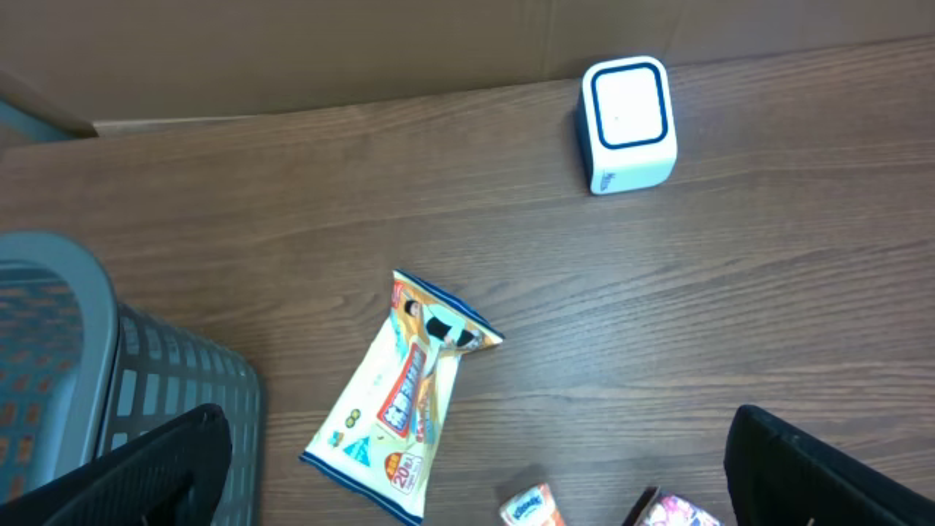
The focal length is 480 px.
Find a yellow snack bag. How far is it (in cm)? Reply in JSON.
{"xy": [371, 447], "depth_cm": 46.2}
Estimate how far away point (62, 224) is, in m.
0.61
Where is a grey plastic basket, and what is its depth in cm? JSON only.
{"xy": [105, 371], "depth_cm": 24.8}
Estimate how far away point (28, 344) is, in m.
0.44
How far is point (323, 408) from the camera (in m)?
0.51
